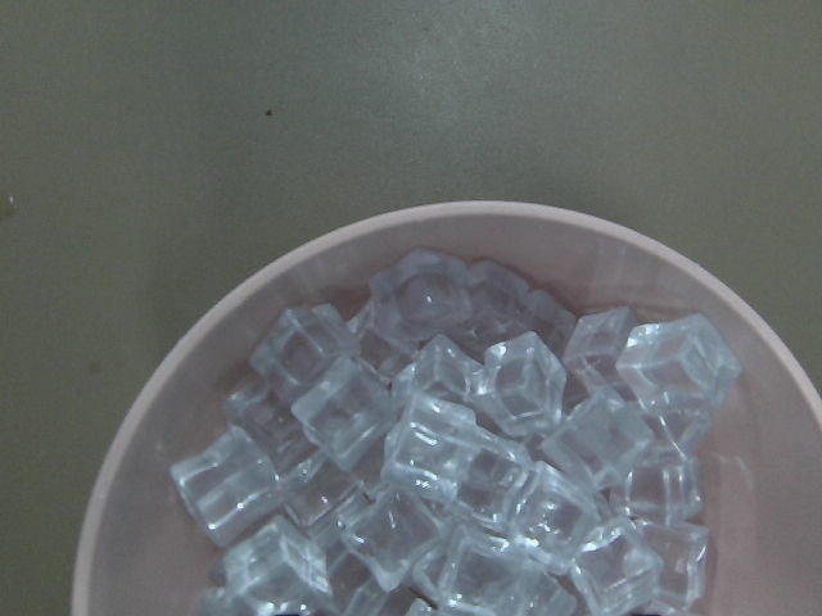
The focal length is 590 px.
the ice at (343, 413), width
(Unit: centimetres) Looks like 2.8 centimetres.
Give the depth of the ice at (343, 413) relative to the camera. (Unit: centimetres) About 18.4 centimetres.
